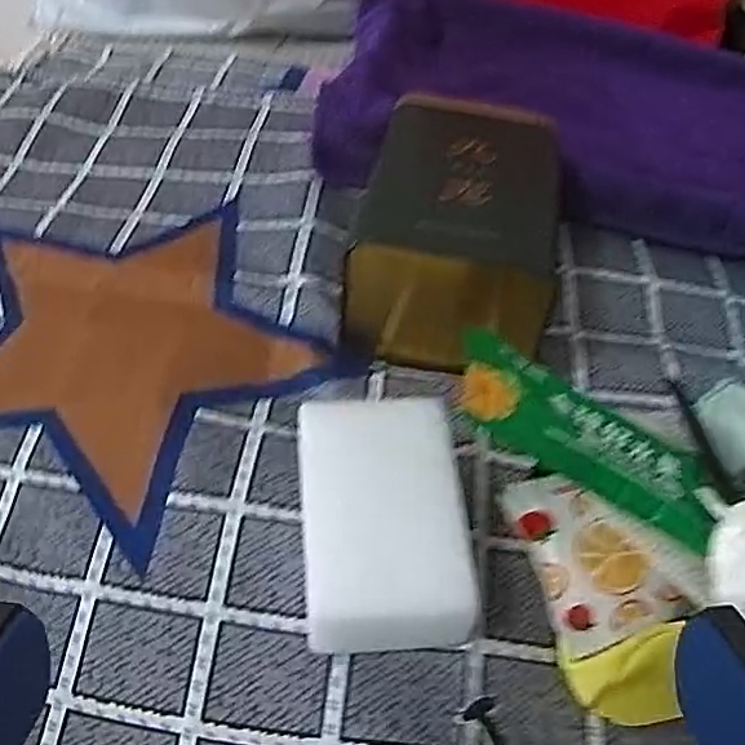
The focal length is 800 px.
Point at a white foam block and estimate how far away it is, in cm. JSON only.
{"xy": [386, 522], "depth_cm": 23.8}
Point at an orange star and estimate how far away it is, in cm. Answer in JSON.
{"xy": [114, 347], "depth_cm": 31.7}
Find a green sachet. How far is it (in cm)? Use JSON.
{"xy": [515, 399], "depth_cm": 23.1}
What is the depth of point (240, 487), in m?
0.279
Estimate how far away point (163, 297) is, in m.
0.336
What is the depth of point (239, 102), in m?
0.450
